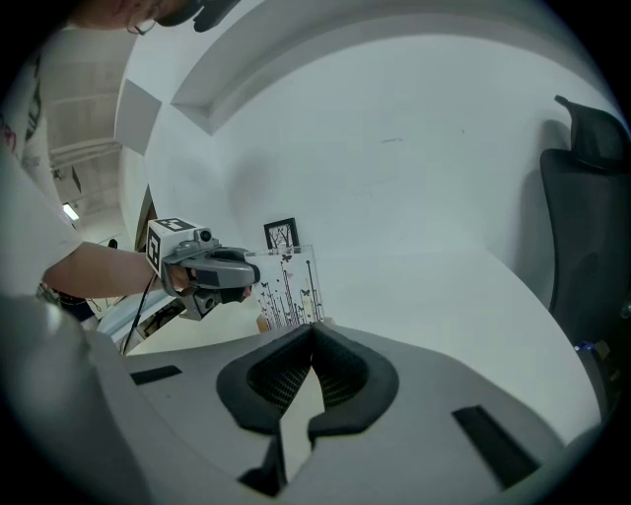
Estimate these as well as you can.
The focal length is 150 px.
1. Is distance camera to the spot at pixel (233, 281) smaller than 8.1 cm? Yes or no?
no
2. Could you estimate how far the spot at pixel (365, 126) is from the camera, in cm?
27.6 cm, roughly.
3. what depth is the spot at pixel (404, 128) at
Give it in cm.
I'd say 24.5 cm.
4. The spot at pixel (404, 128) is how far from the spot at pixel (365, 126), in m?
0.089 m
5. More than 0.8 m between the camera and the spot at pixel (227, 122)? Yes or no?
no
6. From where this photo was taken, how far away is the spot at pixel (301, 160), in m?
Approximately 0.363 m.
